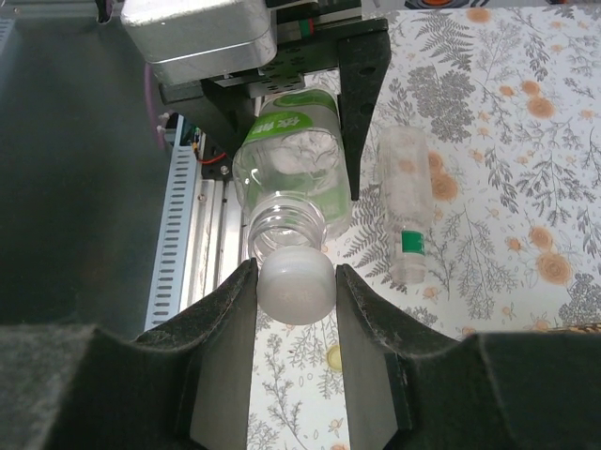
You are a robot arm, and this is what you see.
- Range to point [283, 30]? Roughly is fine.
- 16 centimeters.
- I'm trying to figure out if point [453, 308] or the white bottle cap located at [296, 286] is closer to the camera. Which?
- The white bottle cap located at [296, 286].
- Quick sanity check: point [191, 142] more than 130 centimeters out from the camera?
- No.
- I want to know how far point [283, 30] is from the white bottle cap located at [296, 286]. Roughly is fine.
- 11 centimeters.
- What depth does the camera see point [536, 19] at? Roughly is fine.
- 64 centimeters.
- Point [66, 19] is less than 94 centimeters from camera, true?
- Yes.
